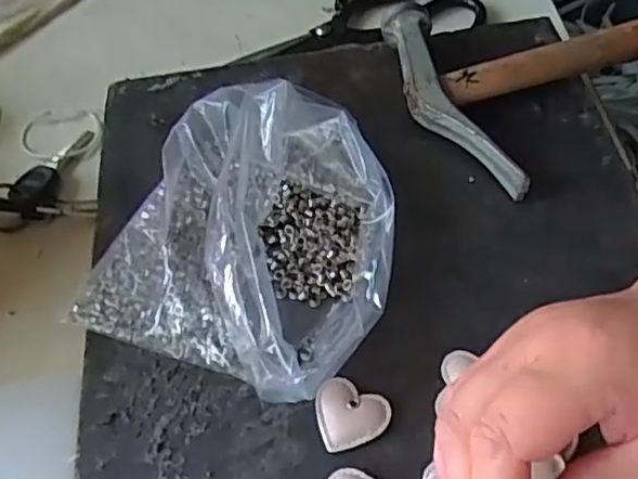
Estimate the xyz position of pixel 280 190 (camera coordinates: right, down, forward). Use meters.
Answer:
(-0.020, -0.027, 0.365)

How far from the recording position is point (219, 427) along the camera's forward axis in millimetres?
312

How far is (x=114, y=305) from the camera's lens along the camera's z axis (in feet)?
1.126

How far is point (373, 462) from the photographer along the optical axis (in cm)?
29.4

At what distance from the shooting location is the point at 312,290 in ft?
1.115

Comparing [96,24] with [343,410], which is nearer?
[343,410]

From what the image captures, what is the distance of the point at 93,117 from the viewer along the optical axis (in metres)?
0.462

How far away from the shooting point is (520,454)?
188 mm

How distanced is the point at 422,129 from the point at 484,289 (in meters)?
0.106

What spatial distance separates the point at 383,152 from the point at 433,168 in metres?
0.031

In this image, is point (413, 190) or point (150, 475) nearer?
point (150, 475)

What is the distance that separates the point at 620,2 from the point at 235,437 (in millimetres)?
764

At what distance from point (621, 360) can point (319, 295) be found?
17.2cm

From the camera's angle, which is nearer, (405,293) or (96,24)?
(405,293)

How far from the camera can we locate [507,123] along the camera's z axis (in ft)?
1.238

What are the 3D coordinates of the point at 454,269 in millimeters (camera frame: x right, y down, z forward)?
(71, 16, 341)

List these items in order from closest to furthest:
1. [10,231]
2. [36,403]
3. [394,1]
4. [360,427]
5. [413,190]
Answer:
[360,427]
[36,403]
[413,190]
[10,231]
[394,1]

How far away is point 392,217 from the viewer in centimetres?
32.6

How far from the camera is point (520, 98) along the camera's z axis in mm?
385

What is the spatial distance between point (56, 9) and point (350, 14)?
8.92 inches

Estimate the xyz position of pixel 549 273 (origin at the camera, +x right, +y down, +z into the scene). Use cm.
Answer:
(11.9, 1.8, 33.4)

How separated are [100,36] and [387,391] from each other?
1.165 ft

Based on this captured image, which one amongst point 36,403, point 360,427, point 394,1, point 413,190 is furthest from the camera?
point 394,1
